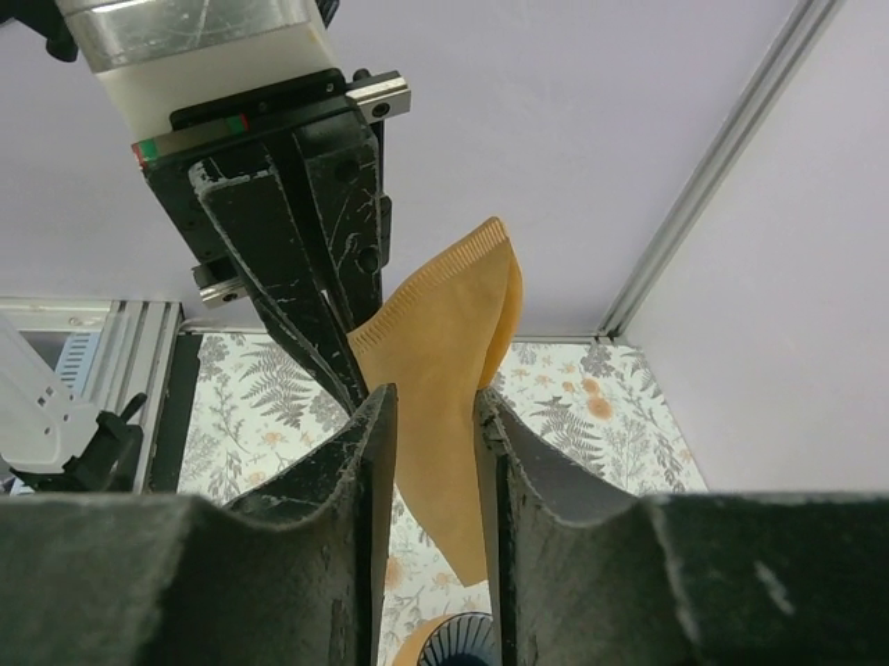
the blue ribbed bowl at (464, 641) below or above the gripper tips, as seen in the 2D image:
Below.
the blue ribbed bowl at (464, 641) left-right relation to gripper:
Right.
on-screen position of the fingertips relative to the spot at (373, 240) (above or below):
Below.
